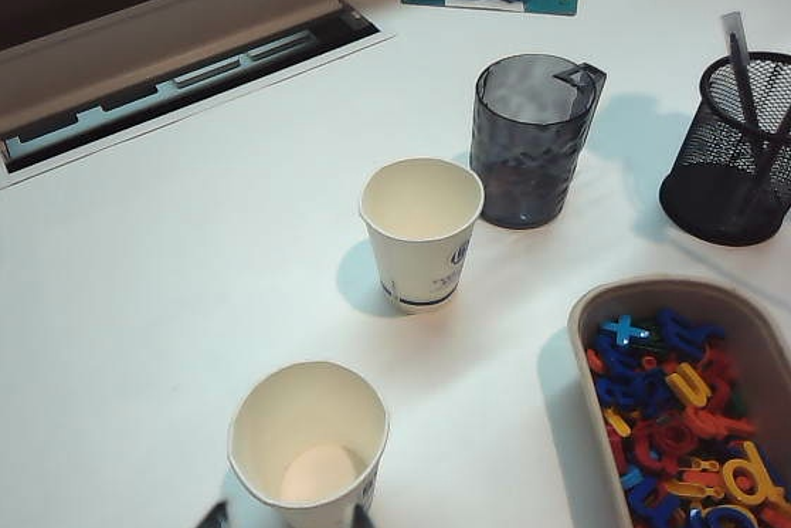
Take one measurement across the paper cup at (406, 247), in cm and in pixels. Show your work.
Actual size ≈ 9.7 cm
Edge pixels: (390, 300), (435, 159)
Apparent size = √((435 - 390)² + (300 - 159)²) = 148 px
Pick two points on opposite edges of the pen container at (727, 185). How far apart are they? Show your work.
Actual size ≈ 12.4 cm
Edge pixels: (725, 58), (725, 244)
Apparent size = 244 - 58 = 186 px
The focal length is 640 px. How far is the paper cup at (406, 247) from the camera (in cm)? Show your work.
Distance from the camera = focal length × actual size / apparent size = 640 × 9.7 / 148 = 41.9 cm
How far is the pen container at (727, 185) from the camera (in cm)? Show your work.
Distance from the camera = focal length × actual size / apparent size = 640 × 12.4 / 186 = 42.7 cm
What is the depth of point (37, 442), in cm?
39.8
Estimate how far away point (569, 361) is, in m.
0.405
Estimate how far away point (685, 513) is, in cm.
32.3
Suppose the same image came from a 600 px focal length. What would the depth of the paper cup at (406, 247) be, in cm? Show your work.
Distance from the camera = focal length × actual size / apparent size = 600 × 9.7 / 148 = 39.3 cm
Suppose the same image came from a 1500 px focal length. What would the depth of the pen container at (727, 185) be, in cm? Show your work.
Distance from the camera = focal length × actual size / apparent size = 1500 × 12.4 / 186 = 100.0 cm
